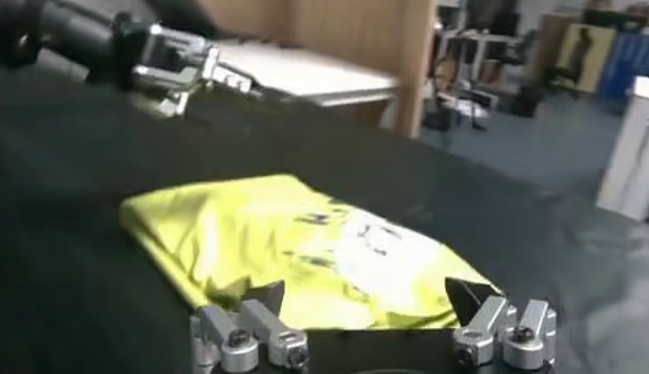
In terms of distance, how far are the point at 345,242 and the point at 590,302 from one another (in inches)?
9.30

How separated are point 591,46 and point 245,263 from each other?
6747 millimetres

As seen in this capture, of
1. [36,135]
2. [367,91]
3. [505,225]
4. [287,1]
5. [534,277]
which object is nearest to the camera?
[534,277]

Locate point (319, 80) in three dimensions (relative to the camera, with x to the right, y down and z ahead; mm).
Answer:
(-14, -304, 1241)

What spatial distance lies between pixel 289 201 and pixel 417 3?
1248mm

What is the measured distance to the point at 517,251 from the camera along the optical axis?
1.470ft

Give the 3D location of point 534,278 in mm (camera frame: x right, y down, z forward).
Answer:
(202, 88, 404)

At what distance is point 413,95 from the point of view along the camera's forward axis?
1358 millimetres

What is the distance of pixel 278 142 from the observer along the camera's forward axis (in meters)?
0.684

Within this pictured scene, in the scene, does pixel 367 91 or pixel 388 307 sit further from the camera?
pixel 367 91

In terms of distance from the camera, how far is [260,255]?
341 millimetres

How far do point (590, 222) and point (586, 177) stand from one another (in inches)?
123.31

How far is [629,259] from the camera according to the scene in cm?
45.6

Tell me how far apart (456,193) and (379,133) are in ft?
0.830

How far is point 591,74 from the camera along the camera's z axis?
573.4cm

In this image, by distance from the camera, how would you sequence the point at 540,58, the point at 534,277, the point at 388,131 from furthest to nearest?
the point at 540,58
the point at 388,131
the point at 534,277

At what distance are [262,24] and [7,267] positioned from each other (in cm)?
217.2

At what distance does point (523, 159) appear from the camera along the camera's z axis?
341.6 centimetres

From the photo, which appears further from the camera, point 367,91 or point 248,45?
point 248,45

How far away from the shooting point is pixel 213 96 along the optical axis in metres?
0.895

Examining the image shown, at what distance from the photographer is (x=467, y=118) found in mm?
4345

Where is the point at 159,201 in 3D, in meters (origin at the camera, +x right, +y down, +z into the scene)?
(-0.161, 0.014, 0.428)

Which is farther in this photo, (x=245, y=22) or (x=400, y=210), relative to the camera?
(x=245, y=22)
